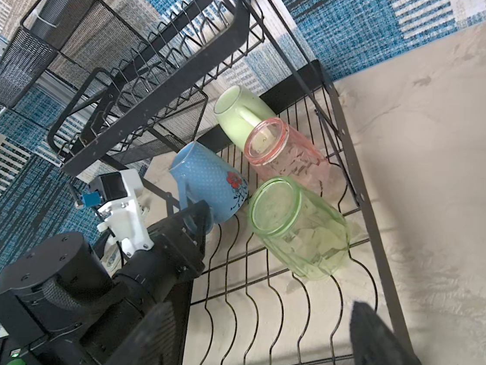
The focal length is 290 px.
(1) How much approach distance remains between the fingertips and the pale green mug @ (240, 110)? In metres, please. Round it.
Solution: About 0.35 metres along the axis.
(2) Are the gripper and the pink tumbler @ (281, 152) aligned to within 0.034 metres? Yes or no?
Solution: No.
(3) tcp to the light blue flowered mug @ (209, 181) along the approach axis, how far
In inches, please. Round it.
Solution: It's 12 inches.
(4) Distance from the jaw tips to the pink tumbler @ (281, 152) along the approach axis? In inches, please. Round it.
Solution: Something like 10 inches.
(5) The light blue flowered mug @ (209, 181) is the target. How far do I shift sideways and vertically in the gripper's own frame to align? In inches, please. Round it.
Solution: The gripper should go 3 inches to the left and 5 inches down.
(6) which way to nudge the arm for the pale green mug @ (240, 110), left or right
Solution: My answer: left.
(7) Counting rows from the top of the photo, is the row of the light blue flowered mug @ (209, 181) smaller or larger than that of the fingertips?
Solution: The row number is smaller for the light blue flowered mug @ (209, 181).
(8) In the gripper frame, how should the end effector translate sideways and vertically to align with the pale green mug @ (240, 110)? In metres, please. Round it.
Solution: The sideways and vertical offset from the gripper's axis to the pale green mug @ (240, 110) is 0.03 metres to the left and 0.05 metres down.
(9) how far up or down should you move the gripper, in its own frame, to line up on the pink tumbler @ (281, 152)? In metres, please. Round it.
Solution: In the gripper's frame, the vertical correction needed to align with the pink tumbler @ (281, 152) is 0.06 metres down.
